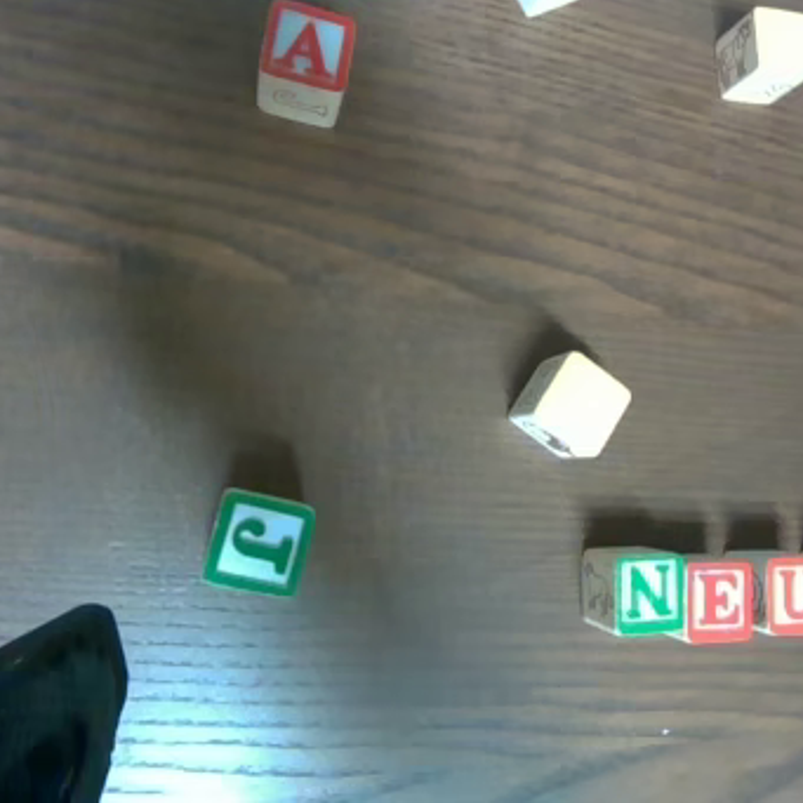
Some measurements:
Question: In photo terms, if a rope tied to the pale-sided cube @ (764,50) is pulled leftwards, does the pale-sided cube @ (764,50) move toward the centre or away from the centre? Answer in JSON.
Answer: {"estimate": "toward the centre"}

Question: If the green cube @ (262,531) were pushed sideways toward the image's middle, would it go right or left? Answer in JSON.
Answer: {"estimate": "right"}

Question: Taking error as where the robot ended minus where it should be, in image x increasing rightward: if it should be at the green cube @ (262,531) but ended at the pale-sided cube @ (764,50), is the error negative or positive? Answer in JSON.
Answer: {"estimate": "positive"}

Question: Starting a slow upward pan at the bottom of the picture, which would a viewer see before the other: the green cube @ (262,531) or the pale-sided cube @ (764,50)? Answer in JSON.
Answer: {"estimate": "the green cube"}

